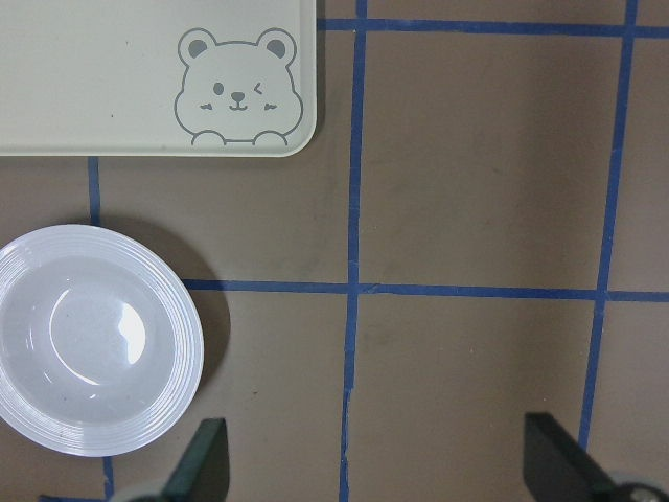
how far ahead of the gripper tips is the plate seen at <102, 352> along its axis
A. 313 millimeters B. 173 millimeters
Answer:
A
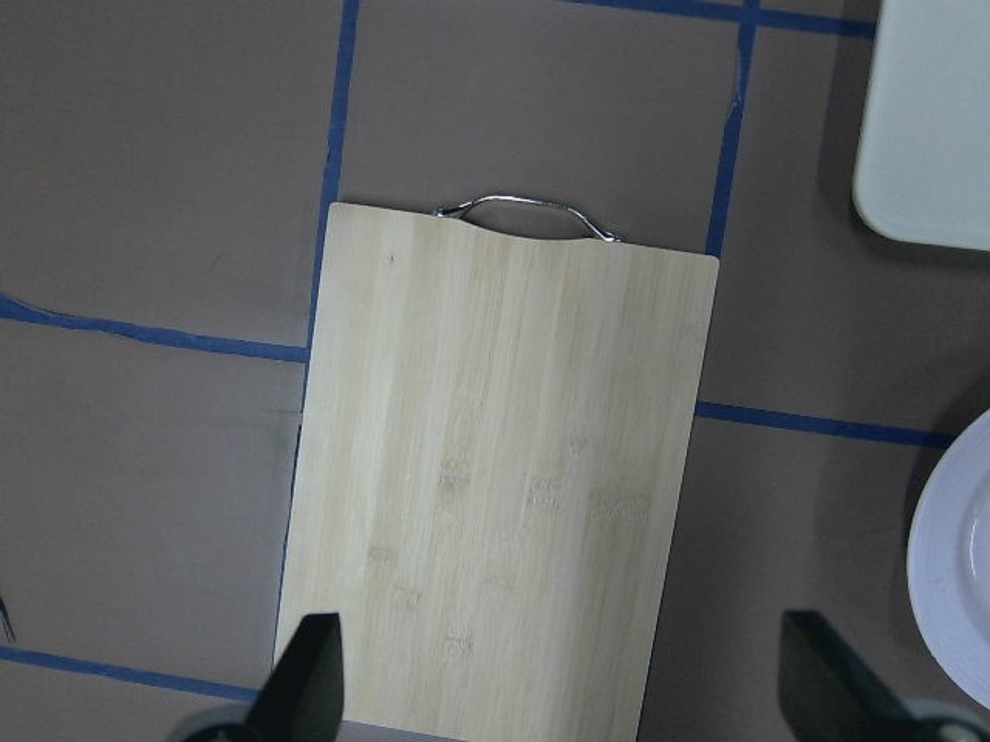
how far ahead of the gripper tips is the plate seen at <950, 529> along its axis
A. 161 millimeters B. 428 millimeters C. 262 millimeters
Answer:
C
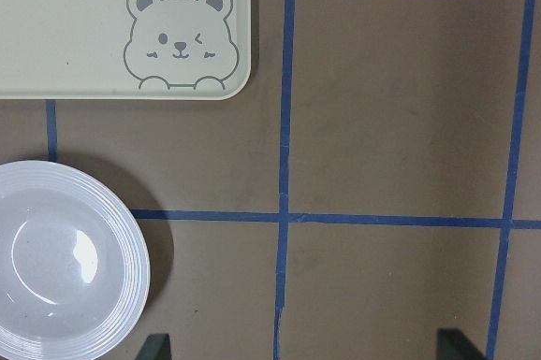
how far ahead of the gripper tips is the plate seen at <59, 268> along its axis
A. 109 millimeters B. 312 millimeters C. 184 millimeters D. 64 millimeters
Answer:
B
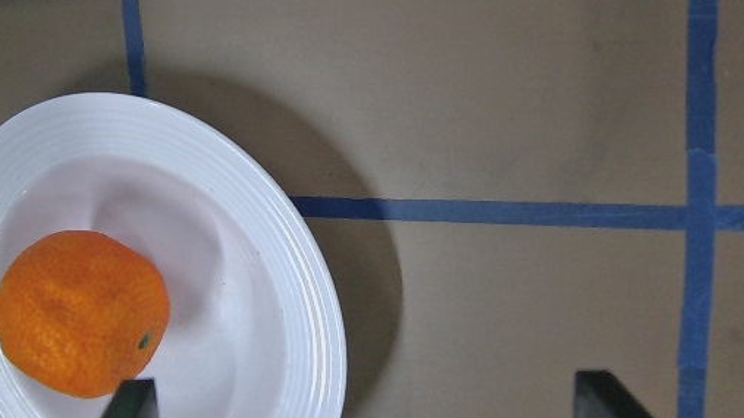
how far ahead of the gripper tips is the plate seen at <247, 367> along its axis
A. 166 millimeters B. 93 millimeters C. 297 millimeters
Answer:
A
